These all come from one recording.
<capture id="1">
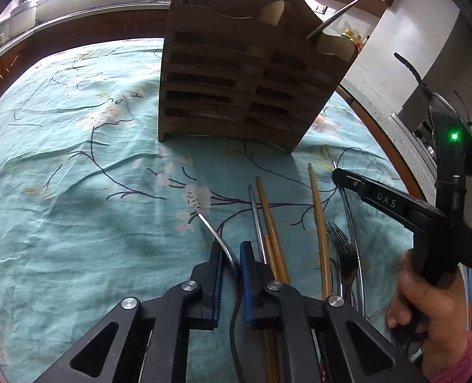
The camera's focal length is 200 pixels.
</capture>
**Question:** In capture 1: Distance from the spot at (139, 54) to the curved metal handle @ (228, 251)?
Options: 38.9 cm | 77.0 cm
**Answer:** 38.9 cm

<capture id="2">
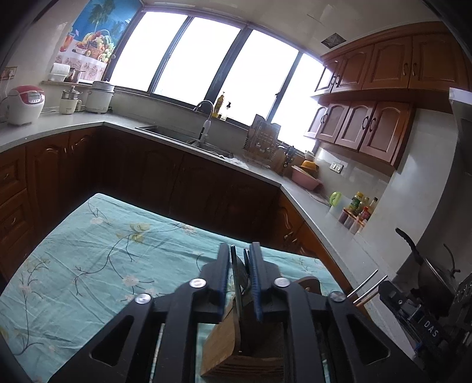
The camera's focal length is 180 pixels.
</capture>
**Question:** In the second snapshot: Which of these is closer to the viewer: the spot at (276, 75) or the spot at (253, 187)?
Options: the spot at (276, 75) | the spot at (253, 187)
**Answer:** the spot at (253, 187)

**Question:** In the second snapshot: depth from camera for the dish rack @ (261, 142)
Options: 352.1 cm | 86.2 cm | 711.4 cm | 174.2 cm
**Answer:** 174.2 cm

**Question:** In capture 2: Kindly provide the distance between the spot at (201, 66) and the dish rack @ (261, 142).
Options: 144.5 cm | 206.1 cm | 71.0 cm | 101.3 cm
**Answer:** 101.3 cm

